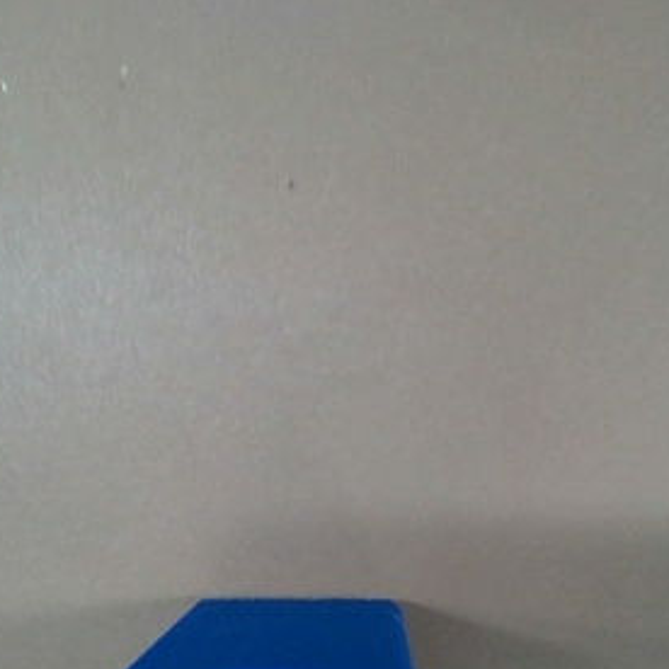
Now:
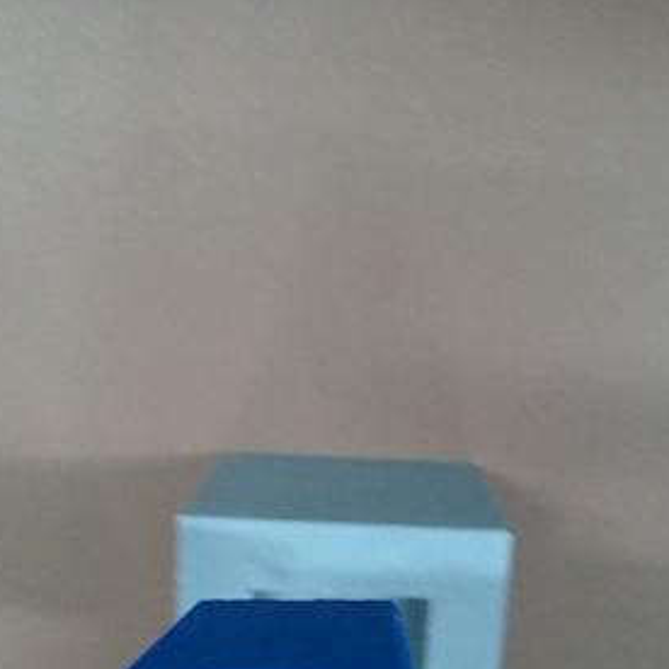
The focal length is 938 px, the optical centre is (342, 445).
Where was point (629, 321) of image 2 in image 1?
out of view
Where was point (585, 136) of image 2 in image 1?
out of view
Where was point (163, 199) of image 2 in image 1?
out of view
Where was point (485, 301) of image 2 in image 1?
out of view
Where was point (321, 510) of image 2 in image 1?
out of view
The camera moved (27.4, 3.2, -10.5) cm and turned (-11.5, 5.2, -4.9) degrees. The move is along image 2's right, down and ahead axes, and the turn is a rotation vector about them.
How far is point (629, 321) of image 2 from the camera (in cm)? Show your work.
In image 1: out of view, so can't triangulate
Depth by eye ≈ 31.9 cm
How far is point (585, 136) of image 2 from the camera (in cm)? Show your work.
In image 1: out of view, so can't triangulate
Depth by eye ≈ 30.6 cm
